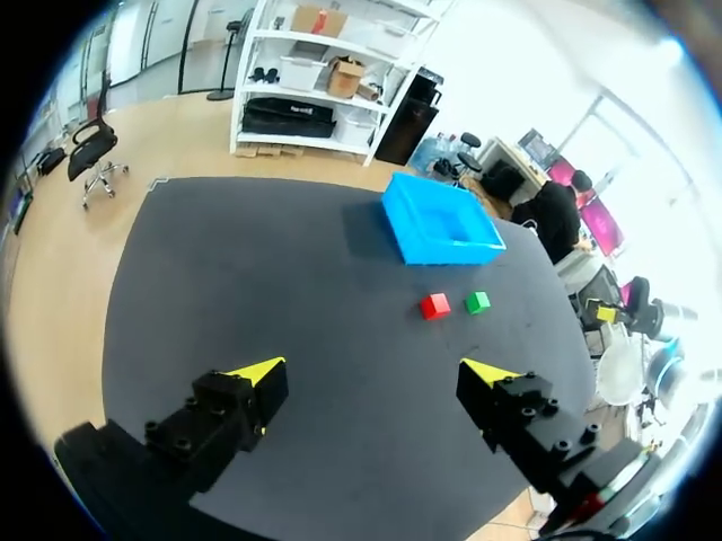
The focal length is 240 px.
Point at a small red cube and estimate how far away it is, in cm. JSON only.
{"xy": [434, 307], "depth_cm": 33.2}
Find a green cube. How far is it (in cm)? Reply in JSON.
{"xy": [477, 301], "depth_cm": 38.1}
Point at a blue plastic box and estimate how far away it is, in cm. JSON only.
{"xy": [442, 225], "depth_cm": 49.3}
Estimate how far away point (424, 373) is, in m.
0.301
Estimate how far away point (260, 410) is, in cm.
7.5
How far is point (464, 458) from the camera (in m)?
0.246
